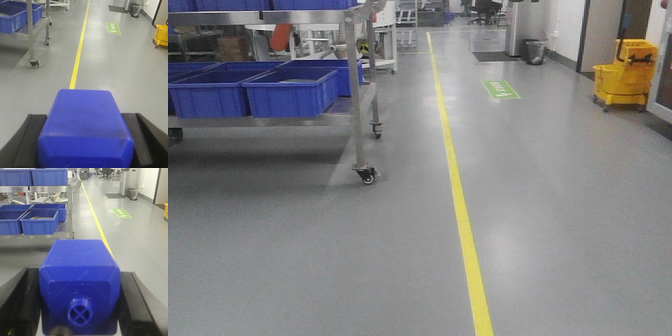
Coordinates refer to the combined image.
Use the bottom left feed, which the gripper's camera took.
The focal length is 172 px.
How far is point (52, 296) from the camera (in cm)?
8.6
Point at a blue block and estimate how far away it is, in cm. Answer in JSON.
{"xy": [79, 255], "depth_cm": 10.1}
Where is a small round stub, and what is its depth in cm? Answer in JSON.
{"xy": [79, 314], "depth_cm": 8.4}
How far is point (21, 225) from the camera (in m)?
1.578
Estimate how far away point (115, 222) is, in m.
3.408
